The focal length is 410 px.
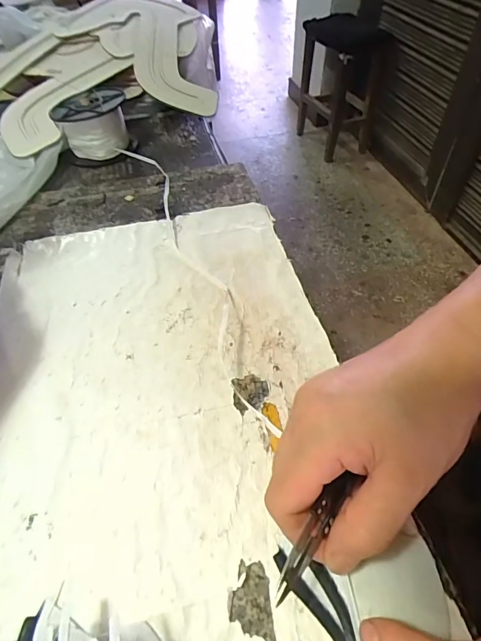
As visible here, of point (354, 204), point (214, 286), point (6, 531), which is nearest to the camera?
point (6, 531)

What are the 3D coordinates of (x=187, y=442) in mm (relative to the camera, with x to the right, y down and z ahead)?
(-34, 77, 257)

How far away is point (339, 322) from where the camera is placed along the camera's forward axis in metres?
1.322

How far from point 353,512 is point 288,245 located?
4.762ft

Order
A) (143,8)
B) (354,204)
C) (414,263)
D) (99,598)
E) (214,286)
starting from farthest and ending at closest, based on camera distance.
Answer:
(354,204)
(414,263)
(143,8)
(214,286)
(99,598)

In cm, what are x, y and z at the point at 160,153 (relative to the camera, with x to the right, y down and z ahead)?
(-10.1, -21.3, 51.7)

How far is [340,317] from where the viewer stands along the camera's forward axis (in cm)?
133.4

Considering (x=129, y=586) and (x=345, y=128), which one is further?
(x=345, y=128)

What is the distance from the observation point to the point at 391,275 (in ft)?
4.746

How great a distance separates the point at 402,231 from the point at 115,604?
163.7 cm

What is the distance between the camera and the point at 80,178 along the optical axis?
0.486 meters

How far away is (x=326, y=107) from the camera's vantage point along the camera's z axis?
2047 mm

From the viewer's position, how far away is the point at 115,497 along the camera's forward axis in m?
0.237

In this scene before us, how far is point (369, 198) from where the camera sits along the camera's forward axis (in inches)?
70.13

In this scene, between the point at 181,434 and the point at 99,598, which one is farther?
the point at 181,434

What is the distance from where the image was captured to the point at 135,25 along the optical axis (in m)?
0.676

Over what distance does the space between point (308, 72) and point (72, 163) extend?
1835 millimetres

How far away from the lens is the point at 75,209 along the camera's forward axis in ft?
1.417

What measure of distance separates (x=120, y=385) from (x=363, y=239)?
1459mm

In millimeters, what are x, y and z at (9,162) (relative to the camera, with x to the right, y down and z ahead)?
(-272, -186, 478)

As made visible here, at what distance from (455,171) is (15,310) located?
5.352ft

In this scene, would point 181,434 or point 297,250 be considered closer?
point 181,434

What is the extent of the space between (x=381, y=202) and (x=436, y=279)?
19.55 inches
